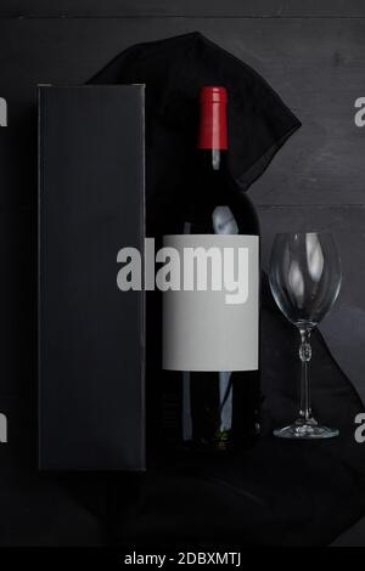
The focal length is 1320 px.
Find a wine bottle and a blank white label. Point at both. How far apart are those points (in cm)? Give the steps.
Wine bottle: at (214, 295), depth ≈ 126.3 cm
Blank white label: at (211, 309), depth ≈ 126.3 cm
Gap across the image ≈ 1.3 cm
Depth gap = 126.3 - 126.3 = 0.0 cm
Distance = sqrt(gap across the image^2 + depth gap^2) = sqrt(1.3^2 + 0.0^2) = 1.3 cm
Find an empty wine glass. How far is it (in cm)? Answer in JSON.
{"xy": [304, 307], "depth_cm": 134.1}
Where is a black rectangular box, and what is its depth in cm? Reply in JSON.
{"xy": [90, 278], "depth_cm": 122.8}
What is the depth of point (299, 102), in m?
1.460
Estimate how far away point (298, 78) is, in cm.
146.2
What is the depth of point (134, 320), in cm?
122.4
